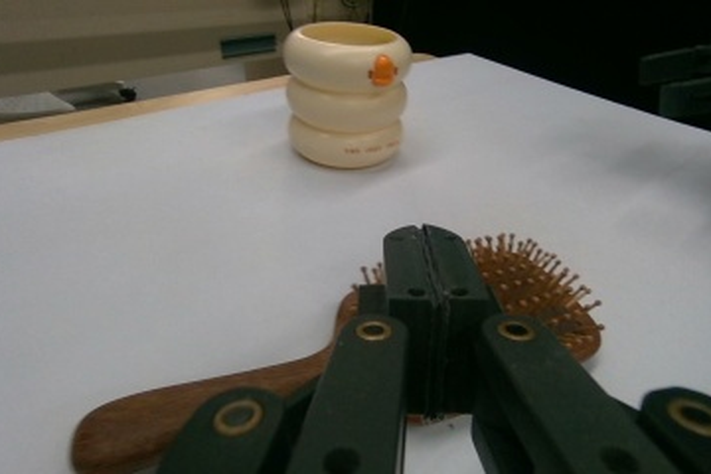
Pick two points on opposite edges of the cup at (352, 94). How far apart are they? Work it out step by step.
Actual span ≈ 9.6 cm
Endpoints: (287, 94), (405, 94)
Apparent span = 405 - 287 = 118 px
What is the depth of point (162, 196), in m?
0.316
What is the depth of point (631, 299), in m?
0.263
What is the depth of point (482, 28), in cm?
115.1
